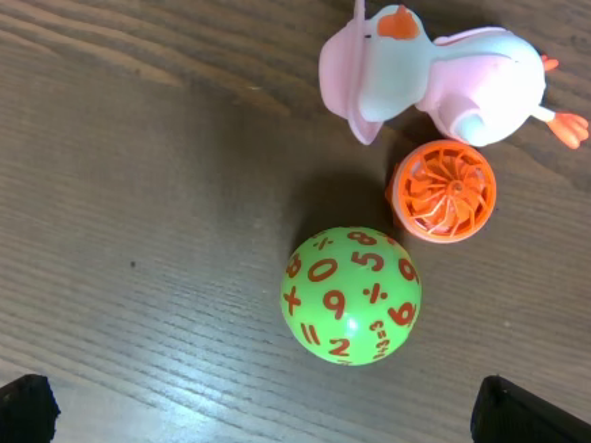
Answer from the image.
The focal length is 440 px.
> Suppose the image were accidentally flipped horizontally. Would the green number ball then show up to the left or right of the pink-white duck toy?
Right
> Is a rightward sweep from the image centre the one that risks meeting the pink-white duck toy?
Yes
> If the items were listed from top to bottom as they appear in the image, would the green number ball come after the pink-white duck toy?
Yes
